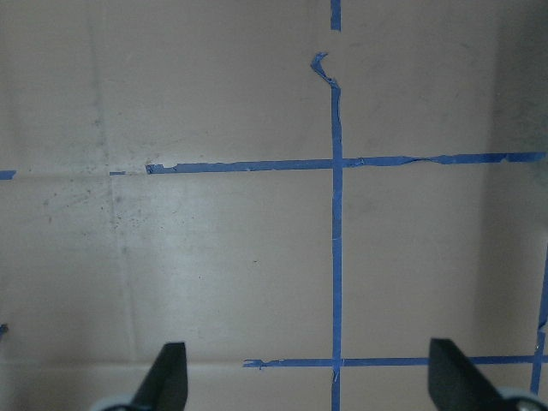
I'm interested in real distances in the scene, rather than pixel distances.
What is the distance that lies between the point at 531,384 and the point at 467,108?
0.35m

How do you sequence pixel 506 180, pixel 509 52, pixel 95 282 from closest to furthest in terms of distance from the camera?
pixel 509 52
pixel 506 180
pixel 95 282

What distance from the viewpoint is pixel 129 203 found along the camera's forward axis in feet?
1.46

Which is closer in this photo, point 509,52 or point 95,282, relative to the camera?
point 509,52

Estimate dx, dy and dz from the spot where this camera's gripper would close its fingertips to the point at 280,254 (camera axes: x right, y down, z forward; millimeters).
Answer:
(-9, -1, 293)

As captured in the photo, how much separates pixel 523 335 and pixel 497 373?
5.8cm

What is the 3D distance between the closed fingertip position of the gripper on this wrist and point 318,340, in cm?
33.3

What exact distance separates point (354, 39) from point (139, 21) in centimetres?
22.1

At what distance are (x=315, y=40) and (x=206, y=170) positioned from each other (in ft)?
0.58

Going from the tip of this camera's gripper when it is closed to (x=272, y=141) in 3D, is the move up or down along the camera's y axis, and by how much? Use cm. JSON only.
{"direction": "up", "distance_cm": 12.6}

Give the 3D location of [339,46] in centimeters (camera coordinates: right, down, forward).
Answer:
(6.1, -15.9, 40.3)

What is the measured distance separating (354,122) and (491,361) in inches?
13.09

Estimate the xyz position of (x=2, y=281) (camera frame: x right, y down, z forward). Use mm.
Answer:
(-330, 94, 470)

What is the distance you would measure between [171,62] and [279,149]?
14.4 cm

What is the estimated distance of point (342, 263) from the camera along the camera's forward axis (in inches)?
17.81

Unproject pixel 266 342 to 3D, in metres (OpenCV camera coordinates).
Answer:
(-0.015, 0.168, 0.476)

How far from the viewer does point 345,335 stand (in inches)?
18.55

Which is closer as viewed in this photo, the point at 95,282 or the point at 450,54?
the point at 450,54

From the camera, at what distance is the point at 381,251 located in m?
0.45

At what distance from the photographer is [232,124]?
42.3 centimetres

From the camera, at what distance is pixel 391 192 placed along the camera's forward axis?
0.43m

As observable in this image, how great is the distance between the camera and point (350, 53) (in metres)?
0.40

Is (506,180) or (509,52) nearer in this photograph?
(509,52)

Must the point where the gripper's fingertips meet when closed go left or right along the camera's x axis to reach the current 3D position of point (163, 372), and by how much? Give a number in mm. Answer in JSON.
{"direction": "left", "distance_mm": 47}

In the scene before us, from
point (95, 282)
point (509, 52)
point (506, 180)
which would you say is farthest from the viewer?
point (95, 282)

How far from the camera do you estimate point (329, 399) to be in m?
0.49

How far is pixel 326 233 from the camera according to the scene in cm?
44.5
